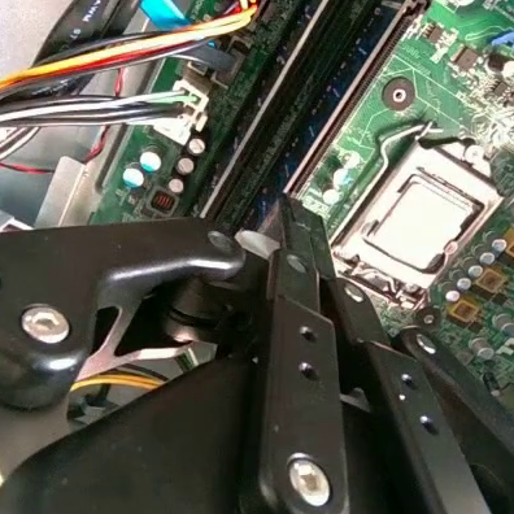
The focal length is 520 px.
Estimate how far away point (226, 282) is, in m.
0.12
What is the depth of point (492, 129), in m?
0.19
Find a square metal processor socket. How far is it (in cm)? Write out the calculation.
Location: (425, 208)
Edge pixels: (367, 272), (463, 162)
Size in the image = sqrt((463 - 367)^2 + (272 - 162)^2) = 146 px
Real size: about 5.9 cm
Distance from the camera = focal length * real size / size in the image = 520 * 5.9 / 146 = 21.0 cm
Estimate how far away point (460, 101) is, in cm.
19.0
